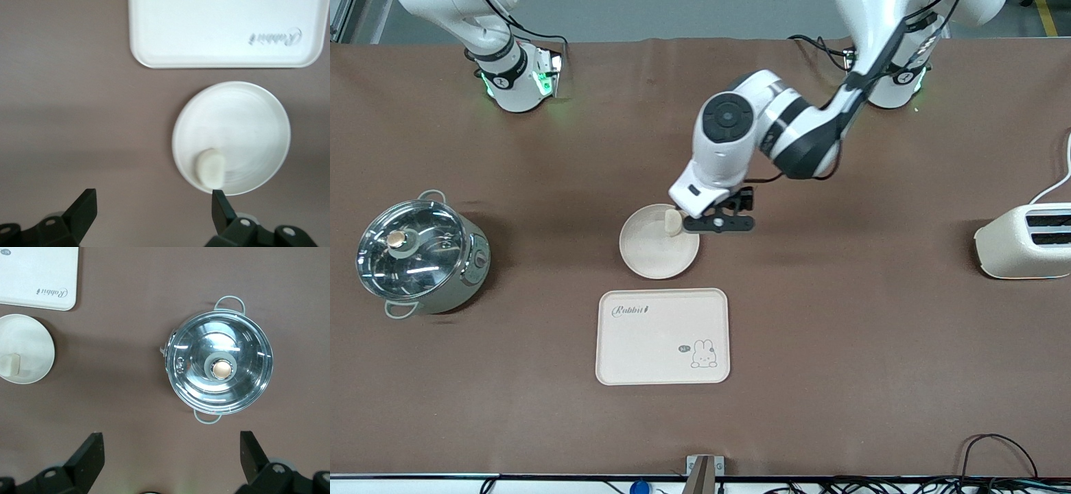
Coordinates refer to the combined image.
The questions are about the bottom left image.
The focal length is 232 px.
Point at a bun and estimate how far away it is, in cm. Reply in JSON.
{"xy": [8, 365], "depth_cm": 65.4}
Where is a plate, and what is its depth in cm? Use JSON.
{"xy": [33, 336], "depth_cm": 65.5}
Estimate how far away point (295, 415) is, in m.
0.67
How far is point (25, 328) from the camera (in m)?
0.65
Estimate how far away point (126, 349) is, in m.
0.66
